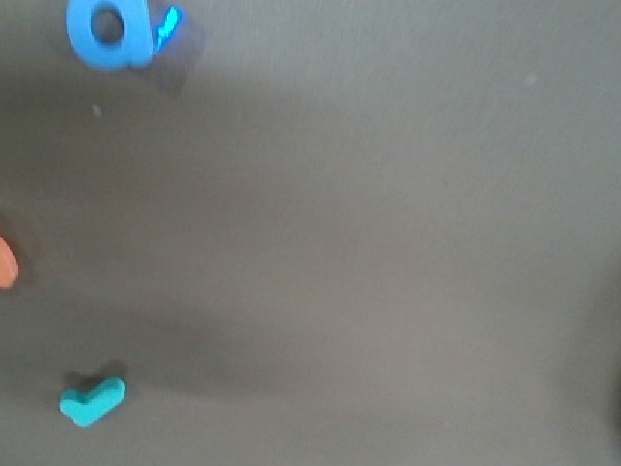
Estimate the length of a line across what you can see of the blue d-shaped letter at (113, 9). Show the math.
Actual size ≈ 2.5 cm
Edge pixels: (65, 16), (146, 5)
Size in pixels = √((146 - 65)² + (16 - 5)²) = 82 px
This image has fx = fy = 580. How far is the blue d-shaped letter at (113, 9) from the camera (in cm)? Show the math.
Distance from the camera = focal length × actual size / size in pixels = 580 × 2.5 / 82 = 17.7 cm
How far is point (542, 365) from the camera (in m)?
0.254
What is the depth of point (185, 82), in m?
0.190
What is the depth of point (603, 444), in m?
0.279
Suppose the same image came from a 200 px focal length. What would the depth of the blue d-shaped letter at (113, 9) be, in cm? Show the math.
Distance from the camera = focal length × actual size / size in pixels = 200 × 2.5 / 82 = 6.1 cm
